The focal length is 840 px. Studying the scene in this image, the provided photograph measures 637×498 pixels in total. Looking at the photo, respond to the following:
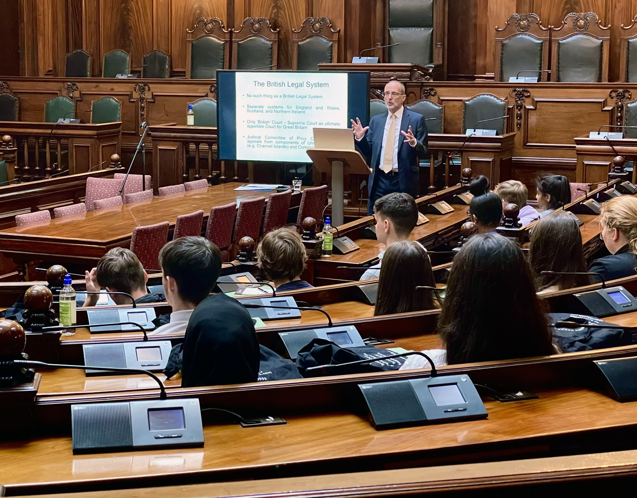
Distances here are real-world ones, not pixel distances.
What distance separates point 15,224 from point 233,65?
4475 millimetres

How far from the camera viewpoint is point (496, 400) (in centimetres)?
208

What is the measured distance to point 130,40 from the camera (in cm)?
1148

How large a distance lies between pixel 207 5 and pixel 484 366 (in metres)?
9.66

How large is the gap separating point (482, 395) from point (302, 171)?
697 centimetres

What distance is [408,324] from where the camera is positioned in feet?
9.20

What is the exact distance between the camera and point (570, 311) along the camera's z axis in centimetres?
302

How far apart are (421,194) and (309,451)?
21.6 ft

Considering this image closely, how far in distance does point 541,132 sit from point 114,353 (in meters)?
6.43

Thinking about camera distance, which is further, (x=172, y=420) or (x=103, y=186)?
(x=103, y=186)

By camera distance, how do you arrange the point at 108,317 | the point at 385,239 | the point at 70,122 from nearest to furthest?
the point at 108,317 → the point at 385,239 → the point at 70,122

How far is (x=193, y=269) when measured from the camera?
8.07ft

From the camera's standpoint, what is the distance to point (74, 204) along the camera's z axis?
613 centimetres

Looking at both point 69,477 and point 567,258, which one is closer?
point 69,477

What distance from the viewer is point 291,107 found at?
8.01 m

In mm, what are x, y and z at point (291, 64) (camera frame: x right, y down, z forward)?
(-321, -2226, 10094)

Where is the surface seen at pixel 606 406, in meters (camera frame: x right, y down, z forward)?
(0.70, 0.38, 2.03)

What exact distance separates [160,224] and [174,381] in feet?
9.70

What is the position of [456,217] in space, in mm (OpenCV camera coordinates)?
(924, -211, 5617)

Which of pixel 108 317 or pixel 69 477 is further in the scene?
pixel 108 317

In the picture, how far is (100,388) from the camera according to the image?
222cm

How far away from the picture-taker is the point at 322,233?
4.45m

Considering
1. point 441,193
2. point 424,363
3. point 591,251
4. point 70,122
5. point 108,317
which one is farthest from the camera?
point 70,122
